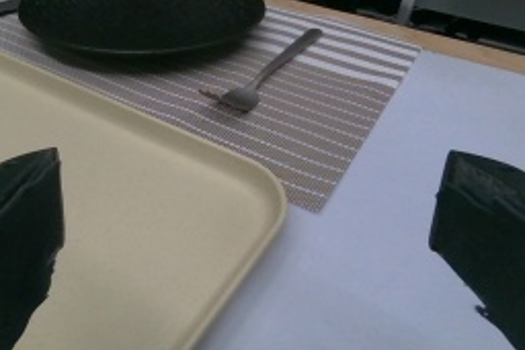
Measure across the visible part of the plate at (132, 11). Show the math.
True span ≈ 20.3 cm
Opposite edges: (19, 10), (263, 10)
Span in the image = 263 − 19 = 244 px
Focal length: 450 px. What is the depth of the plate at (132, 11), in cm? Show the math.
Distance = focal length × true span ÷ span in the image = 450 × 20.3 ÷ 244 = 37.4 cm
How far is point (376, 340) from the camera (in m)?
0.168
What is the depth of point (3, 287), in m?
0.069
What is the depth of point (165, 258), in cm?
19.4
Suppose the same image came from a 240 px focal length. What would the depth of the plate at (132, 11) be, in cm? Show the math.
Distance = focal length × true span ÷ span in the image = 240 × 20.3 ÷ 244 = 20.0 cm
